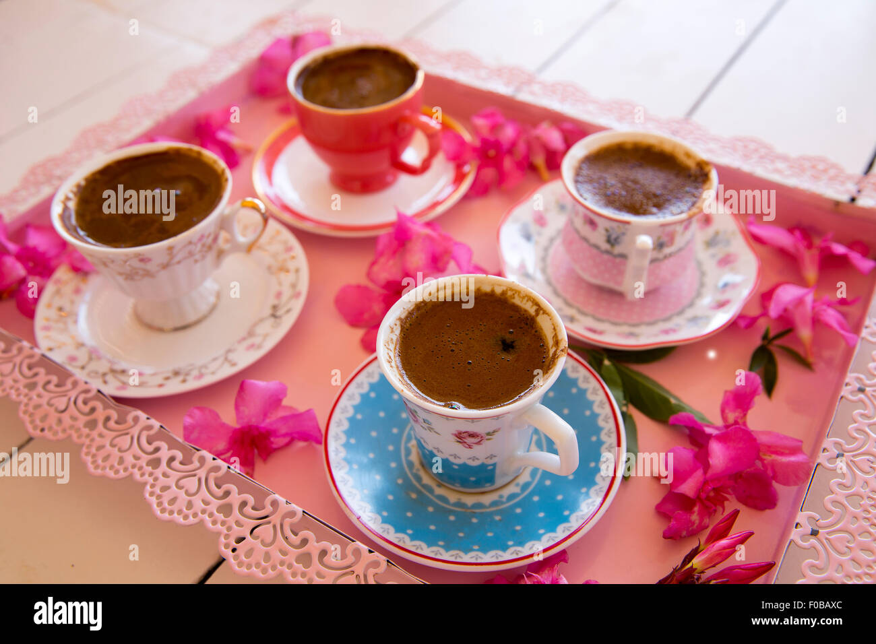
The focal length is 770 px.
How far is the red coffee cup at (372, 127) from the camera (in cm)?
38.6
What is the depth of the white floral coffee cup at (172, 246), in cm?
32.9
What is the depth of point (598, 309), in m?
0.345
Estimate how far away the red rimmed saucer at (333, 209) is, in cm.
40.3
